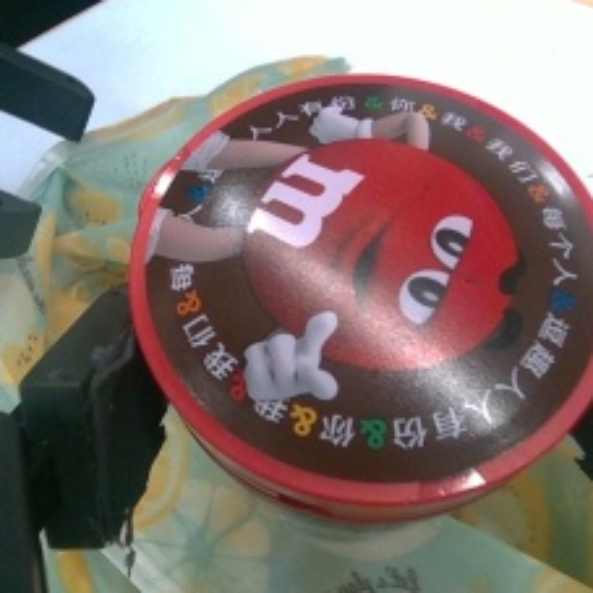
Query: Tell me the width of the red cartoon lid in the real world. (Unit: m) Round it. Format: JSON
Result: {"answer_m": 0.05}
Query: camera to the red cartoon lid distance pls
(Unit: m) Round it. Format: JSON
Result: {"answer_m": 0.06}
